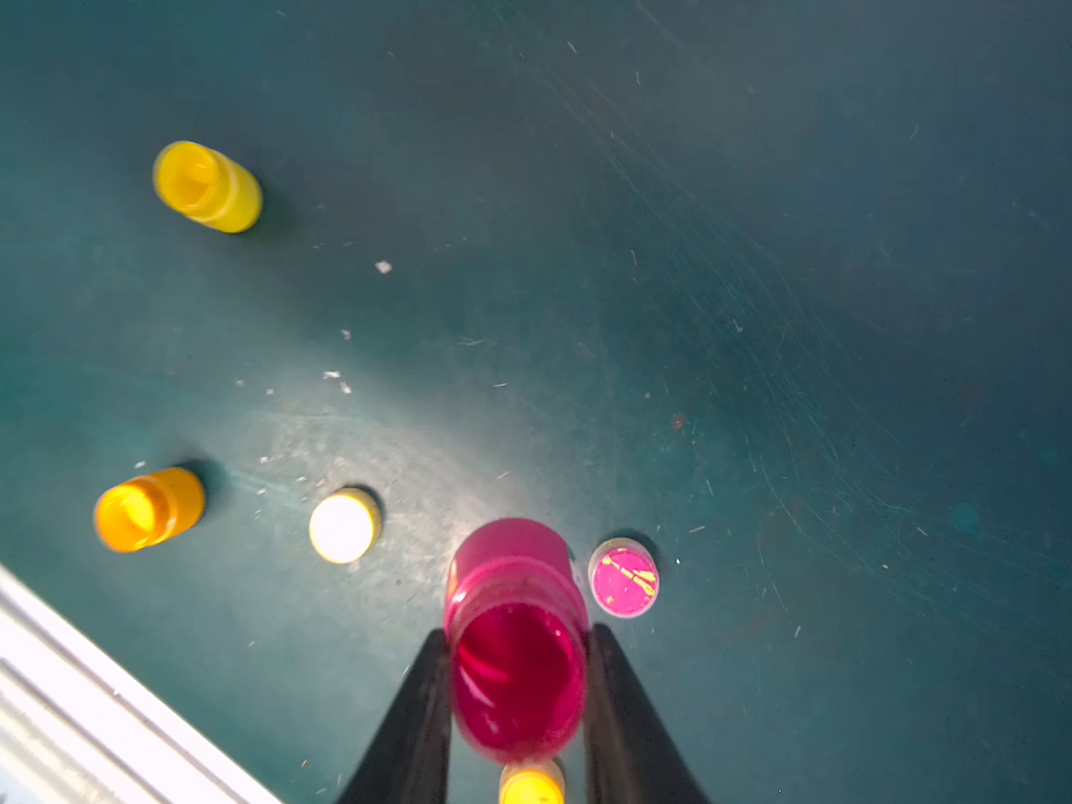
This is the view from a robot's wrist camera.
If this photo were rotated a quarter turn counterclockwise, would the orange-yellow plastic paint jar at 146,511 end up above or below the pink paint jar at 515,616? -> below
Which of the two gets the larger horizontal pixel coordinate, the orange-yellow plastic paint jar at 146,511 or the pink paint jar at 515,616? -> the pink paint jar
